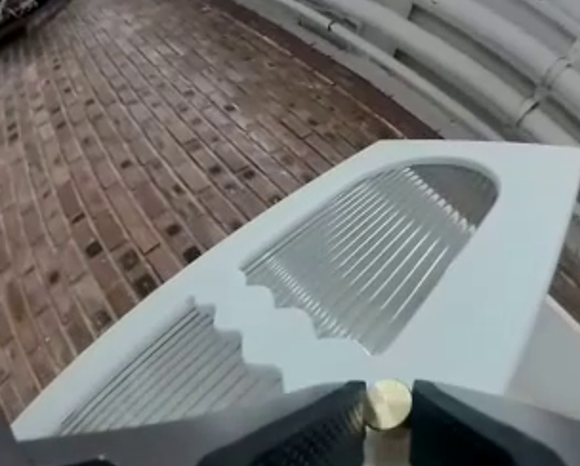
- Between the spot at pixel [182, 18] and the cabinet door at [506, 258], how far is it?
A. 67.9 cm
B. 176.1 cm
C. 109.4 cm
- B
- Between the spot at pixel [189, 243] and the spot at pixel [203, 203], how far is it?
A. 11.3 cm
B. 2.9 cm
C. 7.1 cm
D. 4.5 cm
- A
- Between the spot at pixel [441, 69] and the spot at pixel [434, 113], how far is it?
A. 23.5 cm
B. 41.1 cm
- A
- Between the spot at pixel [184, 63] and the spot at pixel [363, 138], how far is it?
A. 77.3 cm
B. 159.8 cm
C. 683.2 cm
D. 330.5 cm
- A
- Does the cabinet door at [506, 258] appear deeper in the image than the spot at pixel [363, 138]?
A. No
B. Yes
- A
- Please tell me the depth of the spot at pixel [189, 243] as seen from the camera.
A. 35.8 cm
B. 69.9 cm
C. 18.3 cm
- B
